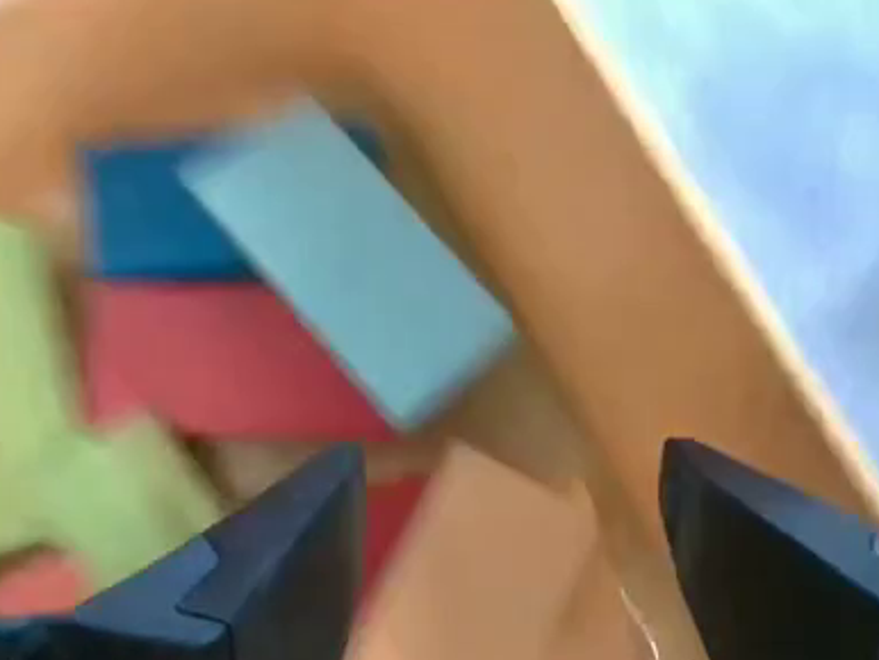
width of the light blue block at pixel column 385, row 297 in scene (inches): 1.0
the light blue block at pixel column 385, row 297 / the dark blue block at pixel column 158, row 242 distance (inches): 1.7
the light blue block at pixel column 385, row 297 longest visible dimension (inches): 2.2
